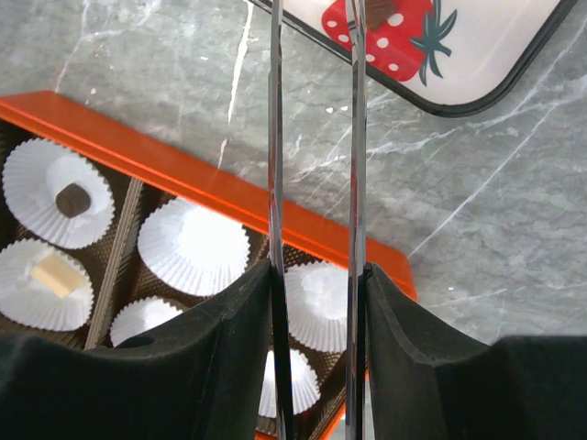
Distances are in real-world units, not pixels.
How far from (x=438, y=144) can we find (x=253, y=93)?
5.48 inches

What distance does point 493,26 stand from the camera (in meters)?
0.243

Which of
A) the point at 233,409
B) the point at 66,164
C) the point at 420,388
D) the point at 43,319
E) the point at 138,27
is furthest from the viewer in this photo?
the point at 43,319

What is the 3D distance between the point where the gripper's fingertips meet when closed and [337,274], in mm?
178

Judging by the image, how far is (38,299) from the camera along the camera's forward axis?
14.66 inches

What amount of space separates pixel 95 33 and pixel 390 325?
300 mm

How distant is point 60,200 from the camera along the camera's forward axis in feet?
1.080

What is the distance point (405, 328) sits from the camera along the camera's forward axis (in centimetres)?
8.1

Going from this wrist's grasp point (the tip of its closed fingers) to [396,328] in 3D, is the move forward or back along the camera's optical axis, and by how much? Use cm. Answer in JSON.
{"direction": "back", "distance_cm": 6.8}

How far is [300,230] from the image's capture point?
0.921 feet

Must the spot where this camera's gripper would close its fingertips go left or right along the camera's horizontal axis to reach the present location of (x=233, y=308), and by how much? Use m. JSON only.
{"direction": "left", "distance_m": 0.023}

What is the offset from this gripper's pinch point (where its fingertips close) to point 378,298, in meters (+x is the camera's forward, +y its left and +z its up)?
(-0.047, -0.013, -0.002)

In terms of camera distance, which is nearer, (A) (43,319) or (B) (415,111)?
(B) (415,111)

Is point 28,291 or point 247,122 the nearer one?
point 247,122

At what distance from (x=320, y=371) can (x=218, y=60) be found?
0.866ft

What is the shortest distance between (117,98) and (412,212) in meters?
0.237

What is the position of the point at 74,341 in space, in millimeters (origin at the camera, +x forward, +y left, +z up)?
(369, 191, -107)

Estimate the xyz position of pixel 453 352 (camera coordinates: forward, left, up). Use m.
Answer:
(0.067, -0.028, -0.023)

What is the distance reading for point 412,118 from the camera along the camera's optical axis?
0.279 meters

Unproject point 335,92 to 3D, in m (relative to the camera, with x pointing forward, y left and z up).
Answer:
(0.279, -0.030, 0.090)

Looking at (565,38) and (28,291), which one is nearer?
(565,38)

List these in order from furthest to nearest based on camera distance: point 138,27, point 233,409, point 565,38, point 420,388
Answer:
point 138,27
point 565,38
point 233,409
point 420,388

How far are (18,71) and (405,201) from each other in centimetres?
30.2

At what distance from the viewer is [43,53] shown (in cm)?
30.0

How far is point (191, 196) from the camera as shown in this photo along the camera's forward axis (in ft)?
0.867

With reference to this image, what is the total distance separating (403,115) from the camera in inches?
10.97

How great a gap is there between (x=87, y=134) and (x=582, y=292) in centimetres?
40.0
